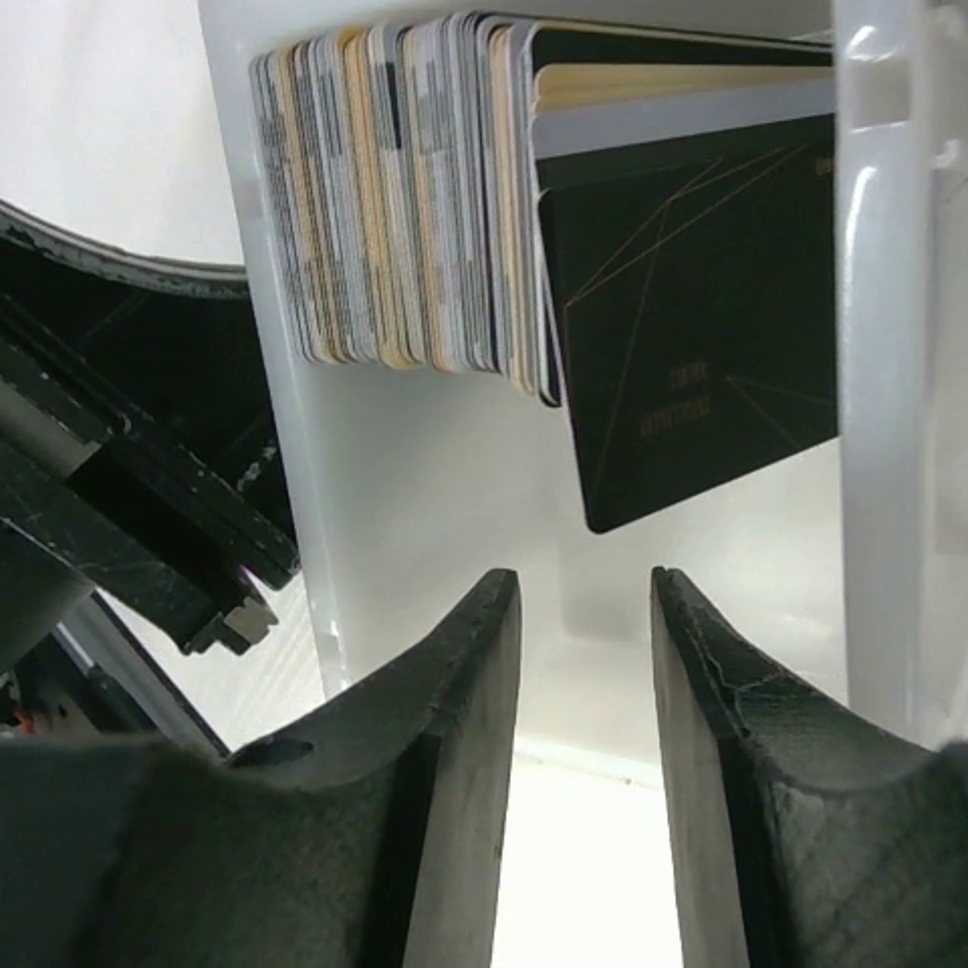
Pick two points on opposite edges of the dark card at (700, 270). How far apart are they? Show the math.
Actual span ≈ 5.7 cm
Edge pixels: (681, 140), (732, 479)
Span in the image = √((732 − 681)² + (479 − 140)²) = 343 px
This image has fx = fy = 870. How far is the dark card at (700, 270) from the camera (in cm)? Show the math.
Depth = focal length × actual span ÷ span in the image = 870 × 5.7 ÷ 343 = 14.5 cm
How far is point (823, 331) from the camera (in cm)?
15.9
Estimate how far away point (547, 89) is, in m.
0.12
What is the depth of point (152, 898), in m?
0.03
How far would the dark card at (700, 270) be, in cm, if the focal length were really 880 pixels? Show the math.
Depth = focal length × actual span ÷ span in the image = 880 × 5.7 ÷ 343 = 14.6 cm
